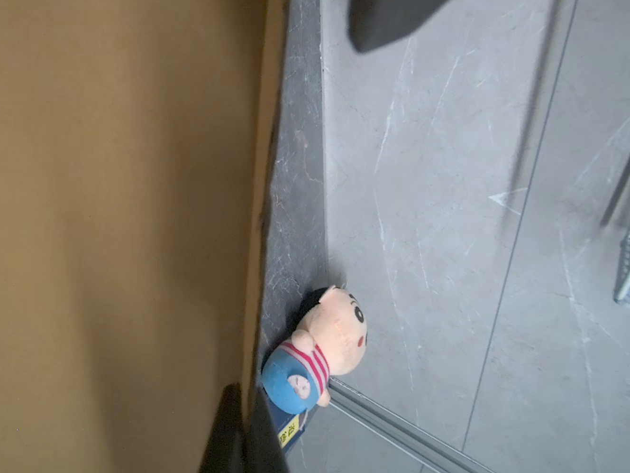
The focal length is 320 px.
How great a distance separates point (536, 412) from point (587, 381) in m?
0.08

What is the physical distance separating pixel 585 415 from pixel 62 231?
1.933 ft

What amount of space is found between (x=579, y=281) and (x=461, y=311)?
0.13 metres

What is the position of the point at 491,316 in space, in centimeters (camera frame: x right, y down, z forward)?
(21.8, 9.4, 47.5)

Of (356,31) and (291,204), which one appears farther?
(291,204)

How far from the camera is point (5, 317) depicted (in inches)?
5.49

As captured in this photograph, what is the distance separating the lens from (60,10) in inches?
3.91

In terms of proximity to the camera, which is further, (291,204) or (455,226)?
(455,226)

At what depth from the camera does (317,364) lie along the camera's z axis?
415 mm

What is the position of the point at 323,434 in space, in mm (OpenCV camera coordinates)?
(7, 360, 657)

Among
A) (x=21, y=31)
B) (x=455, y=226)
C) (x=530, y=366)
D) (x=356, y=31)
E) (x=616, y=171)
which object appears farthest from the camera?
(x=530, y=366)

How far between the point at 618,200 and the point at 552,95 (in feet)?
0.36

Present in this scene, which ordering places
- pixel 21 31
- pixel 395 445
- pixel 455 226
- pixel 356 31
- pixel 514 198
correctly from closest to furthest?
pixel 356 31
pixel 21 31
pixel 514 198
pixel 455 226
pixel 395 445

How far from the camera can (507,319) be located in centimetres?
46.8

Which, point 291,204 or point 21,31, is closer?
point 21,31

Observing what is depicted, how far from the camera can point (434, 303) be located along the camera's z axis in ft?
1.67

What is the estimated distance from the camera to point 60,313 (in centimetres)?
13.3

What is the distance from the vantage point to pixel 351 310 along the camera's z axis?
442mm

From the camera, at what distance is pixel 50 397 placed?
145 millimetres

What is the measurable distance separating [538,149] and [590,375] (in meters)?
0.26

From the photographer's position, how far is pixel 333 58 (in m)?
0.41

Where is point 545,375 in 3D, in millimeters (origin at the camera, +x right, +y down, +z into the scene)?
(277, 160, 478)

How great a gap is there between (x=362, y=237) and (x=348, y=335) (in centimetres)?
14.9
